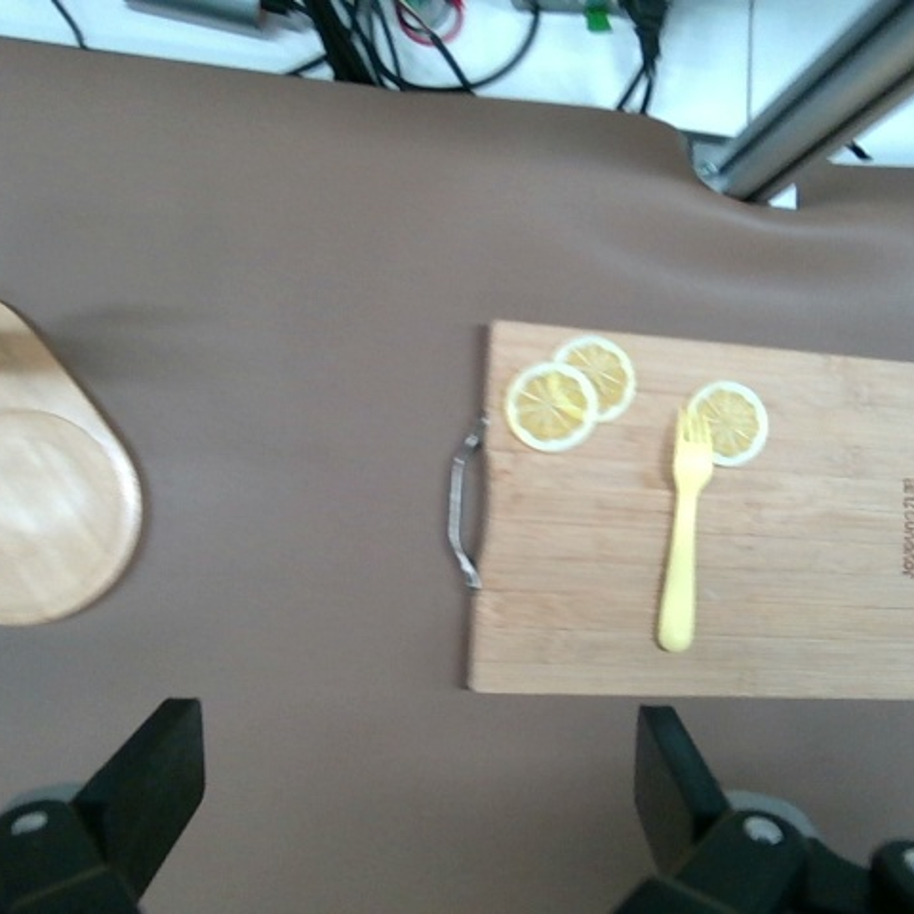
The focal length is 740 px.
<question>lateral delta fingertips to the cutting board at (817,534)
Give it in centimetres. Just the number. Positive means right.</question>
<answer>25.1</answer>
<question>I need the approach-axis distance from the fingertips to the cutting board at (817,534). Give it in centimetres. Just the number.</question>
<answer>34.2</answer>
